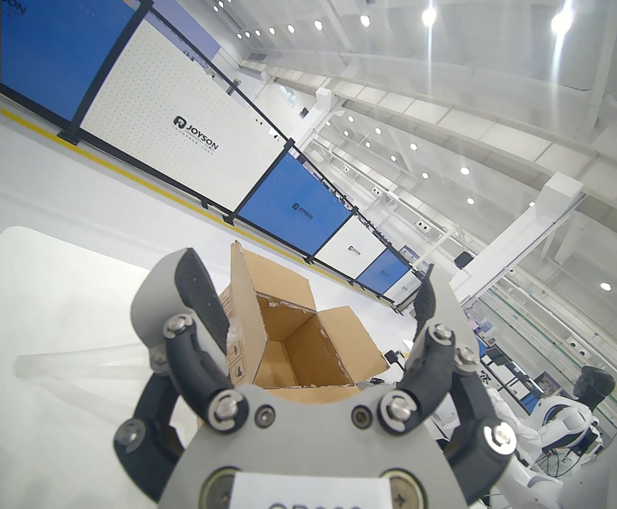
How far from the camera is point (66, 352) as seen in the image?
0.34 meters

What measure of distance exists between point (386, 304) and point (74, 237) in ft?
19.90

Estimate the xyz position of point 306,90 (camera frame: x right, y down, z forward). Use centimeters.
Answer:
(-38.5, -736.9, 1011.8)

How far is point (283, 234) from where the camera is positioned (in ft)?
10.85

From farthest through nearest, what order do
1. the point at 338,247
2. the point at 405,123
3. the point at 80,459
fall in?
the point at 405,123, the point at 338,247, the point at 80,459

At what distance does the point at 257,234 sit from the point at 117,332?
2.79 meters

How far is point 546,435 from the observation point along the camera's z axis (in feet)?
3.68

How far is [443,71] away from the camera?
310.52 inches

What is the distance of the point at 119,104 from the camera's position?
1727 millimetres

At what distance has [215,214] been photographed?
8.600 ft

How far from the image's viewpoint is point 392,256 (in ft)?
16.33

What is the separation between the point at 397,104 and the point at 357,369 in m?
11.38

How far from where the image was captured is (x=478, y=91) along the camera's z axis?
7.52 meters

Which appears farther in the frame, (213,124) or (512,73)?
(512,73)

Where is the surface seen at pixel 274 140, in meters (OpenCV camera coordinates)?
(-0.419, -1.213, 2.414)

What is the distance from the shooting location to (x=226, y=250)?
2261mm

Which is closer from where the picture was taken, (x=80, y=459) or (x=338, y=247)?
(x=80, y=459)

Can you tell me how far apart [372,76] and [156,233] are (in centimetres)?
1116.9

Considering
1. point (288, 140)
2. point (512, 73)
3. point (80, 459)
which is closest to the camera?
point (80, 459)

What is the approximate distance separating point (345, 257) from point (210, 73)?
3231mm

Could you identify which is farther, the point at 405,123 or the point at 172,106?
the point at 405,123

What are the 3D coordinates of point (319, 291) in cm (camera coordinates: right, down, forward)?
(7.3, 52.6, 331.7)

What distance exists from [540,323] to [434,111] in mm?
9370
